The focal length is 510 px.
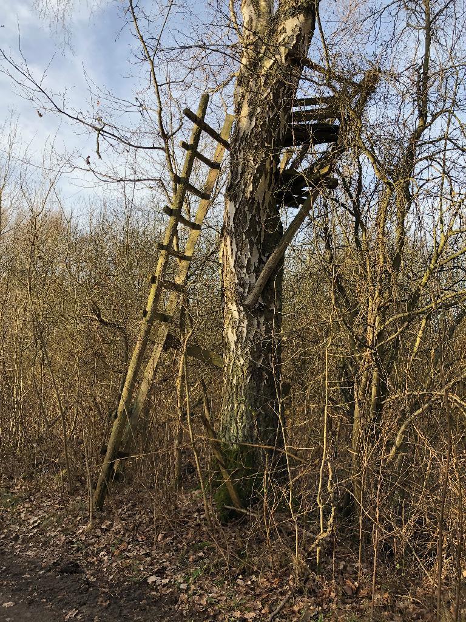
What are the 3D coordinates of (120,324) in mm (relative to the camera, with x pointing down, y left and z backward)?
(183, 1507, -6805)

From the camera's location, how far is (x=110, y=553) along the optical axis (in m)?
4.75

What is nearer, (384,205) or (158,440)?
(384,205)

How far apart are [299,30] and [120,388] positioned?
4356 millimetres

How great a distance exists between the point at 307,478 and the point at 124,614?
1807 millimetres

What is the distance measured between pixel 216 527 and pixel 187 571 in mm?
475

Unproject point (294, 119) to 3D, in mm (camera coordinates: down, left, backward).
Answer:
(-2018, -651, -5375)

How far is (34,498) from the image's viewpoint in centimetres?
627

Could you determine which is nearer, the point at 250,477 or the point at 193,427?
the point at 250,477

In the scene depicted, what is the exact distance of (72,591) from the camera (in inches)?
165

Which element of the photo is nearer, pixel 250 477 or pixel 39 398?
pixel 250 477

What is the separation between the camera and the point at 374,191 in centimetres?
418

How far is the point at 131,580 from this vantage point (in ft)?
14.1

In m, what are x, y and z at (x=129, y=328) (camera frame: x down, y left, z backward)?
(0.23, 1.33, -6.51)

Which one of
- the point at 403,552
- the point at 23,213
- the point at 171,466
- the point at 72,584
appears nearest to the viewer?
the point at 403,552

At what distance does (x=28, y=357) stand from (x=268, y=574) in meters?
5.13

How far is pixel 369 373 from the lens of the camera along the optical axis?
4148 mm

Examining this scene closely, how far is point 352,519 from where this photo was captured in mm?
4371

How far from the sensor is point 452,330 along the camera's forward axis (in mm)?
4266

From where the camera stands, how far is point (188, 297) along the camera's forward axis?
5.40m

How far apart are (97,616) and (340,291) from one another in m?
3.23

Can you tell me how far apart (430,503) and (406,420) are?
59 centimetres

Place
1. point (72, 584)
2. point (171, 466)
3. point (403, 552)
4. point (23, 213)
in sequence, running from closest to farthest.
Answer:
point (403, 552), point (72, 584), point (171, 466), point (23, 213)
